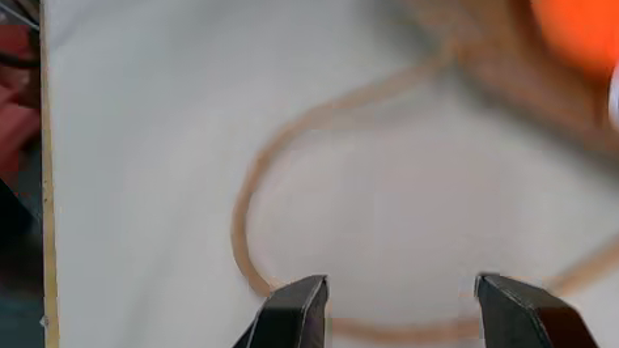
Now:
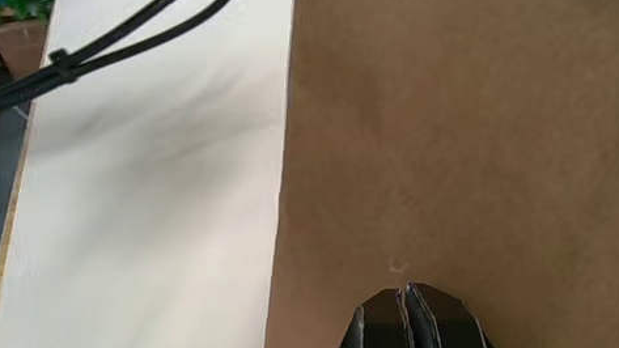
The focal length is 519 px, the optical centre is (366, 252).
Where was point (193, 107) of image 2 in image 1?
out of view
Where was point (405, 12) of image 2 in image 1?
out of view
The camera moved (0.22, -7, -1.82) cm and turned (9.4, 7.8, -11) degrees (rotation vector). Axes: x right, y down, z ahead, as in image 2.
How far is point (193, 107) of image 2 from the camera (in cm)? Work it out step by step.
Match in image 1: out of view, so can't triangulate
Depth by eye ~ 31.3 cm
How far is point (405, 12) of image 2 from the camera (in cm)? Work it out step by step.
Match in image 1: out of view, so can't triangulate
Depth by eye ~ 8.0 cm
